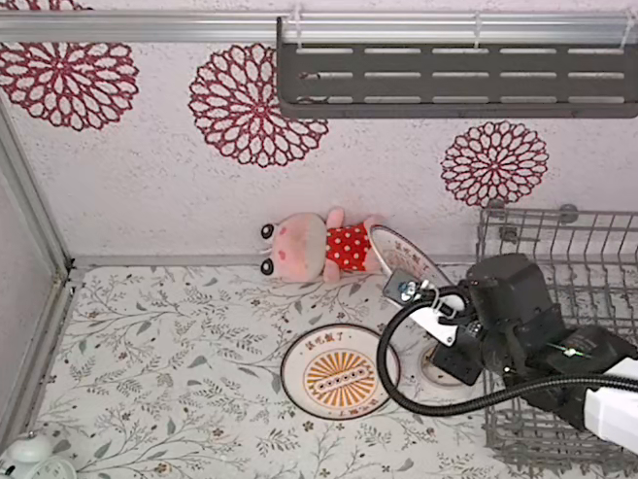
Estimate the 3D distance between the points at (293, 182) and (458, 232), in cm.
28.6
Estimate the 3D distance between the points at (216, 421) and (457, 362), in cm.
43.2
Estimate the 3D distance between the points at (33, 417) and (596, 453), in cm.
80.8
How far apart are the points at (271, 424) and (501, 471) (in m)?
0.330
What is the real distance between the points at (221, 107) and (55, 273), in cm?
45.1
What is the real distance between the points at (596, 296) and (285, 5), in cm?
65.5
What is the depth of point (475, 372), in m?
0.773
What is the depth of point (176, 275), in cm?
121.8
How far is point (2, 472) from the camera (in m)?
0.855
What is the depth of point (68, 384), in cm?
108.0
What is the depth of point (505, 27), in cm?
94.3
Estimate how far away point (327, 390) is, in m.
1.059
